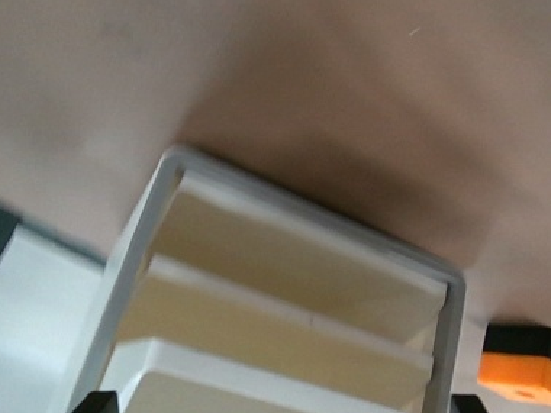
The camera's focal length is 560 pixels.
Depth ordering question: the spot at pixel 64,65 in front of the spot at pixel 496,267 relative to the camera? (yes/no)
Yes.
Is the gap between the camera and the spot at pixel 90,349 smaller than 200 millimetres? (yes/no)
No.
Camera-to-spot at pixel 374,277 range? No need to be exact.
486 millimetres.
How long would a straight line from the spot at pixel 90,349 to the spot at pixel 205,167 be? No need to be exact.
149 millimetres.
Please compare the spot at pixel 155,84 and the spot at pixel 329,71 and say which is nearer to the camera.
The spot at pixel 329,71.
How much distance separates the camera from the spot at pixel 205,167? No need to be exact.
424 millimetres.
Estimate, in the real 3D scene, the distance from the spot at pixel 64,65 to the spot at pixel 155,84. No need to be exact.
66 millimetres.
